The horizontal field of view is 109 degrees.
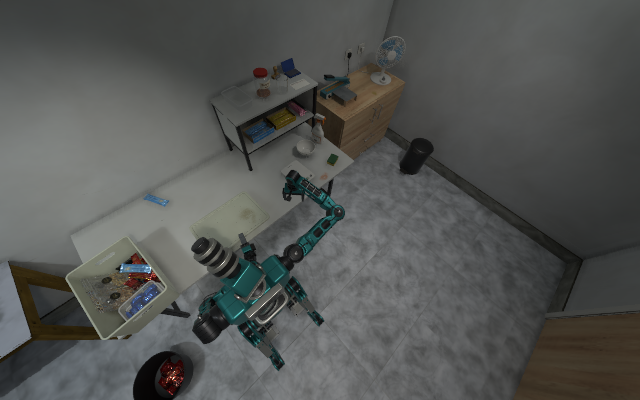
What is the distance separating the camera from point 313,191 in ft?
3.86

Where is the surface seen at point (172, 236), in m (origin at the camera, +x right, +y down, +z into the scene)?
(-0.931, 0.230, 1.439)

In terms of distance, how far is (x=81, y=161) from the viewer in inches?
46.96

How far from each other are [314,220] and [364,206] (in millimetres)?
569

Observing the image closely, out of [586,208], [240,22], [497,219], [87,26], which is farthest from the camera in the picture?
[497,219]

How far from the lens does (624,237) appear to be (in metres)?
1.83

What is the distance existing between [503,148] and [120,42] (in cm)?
280.4

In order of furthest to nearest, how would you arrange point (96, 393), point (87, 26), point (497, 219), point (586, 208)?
1. point (497, 219)
2. point (586, 208)
3. point (96, 393)
4. point (87, 26)

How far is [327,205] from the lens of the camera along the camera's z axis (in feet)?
3.87

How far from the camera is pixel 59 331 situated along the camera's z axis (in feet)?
4.03

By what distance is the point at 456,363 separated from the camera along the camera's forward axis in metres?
1.78

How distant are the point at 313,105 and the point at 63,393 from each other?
8.732ft

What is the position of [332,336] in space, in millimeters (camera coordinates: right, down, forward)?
(100, 1089, 1820)

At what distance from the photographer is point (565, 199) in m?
1.98

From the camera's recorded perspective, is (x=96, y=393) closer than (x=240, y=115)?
No

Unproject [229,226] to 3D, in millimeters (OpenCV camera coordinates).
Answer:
(-563, 165, 1419)

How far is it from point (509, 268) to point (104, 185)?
331.4 centimetres

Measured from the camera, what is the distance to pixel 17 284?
3.955 ft

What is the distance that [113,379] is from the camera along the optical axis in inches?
63.00

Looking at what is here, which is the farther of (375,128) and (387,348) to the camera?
(375,128)

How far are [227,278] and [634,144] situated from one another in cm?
261.4

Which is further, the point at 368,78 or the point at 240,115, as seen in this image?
the point at 368,78

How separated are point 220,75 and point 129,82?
1.551 feet
